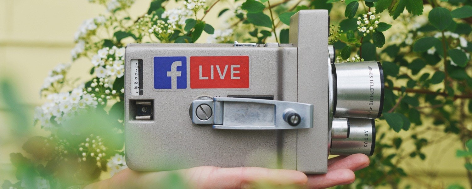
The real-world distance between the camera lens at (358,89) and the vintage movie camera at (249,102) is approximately 7.0 centimeters.
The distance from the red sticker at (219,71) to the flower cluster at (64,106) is 12.6 centimeters.
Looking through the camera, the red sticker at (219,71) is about 31.8 centimeters away.
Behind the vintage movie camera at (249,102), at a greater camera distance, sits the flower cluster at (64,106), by 5.8 centimeters.
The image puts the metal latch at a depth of 31.3 centimeters.
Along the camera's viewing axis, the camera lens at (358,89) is 32.4 centimeters out.
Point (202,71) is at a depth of 31.8 centimeters.
